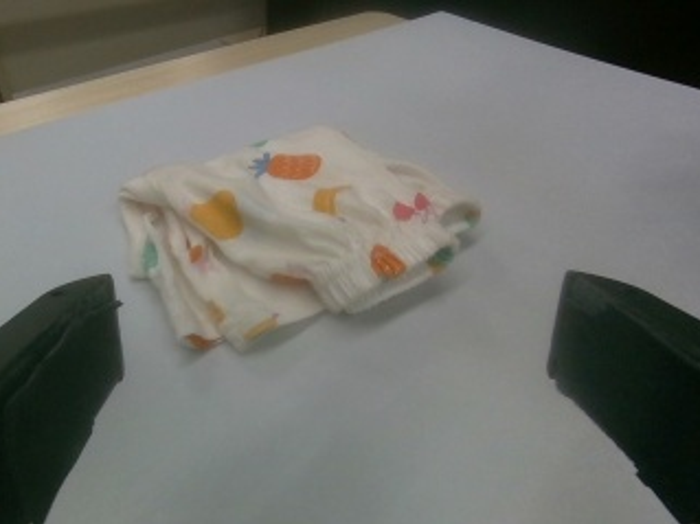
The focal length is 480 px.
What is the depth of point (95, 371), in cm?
7.9
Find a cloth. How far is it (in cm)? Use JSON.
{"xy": [292, 229], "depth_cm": 22.5}
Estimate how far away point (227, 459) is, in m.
0.173
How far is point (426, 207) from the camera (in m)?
0.240
